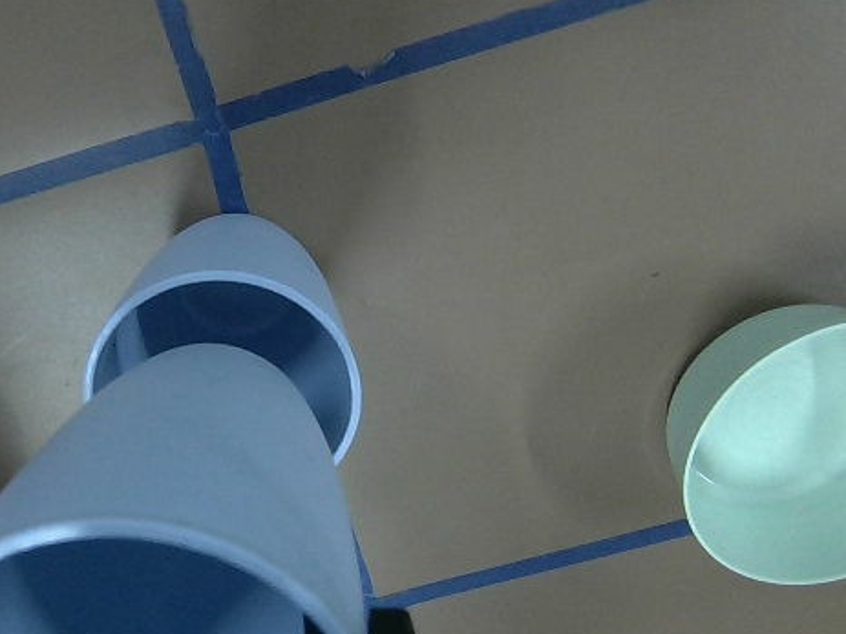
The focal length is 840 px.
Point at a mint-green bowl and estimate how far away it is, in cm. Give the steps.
Position in the image: (784, 464)
Edge pixels: (770, 311), (770, 581)
Size in the image = 581 - 311 = 270 px
True size: about 11.2 cm
Depth = focal length * true size / size in the image = 840 * 11.2 / 270 = 34.8 cm
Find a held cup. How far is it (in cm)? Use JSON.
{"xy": [145, 591], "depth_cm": 21.1}
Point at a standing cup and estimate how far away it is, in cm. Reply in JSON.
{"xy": [236, 327], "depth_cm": 32.9}
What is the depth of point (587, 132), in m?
0.314
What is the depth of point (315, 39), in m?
0.298
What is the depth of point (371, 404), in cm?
35.9
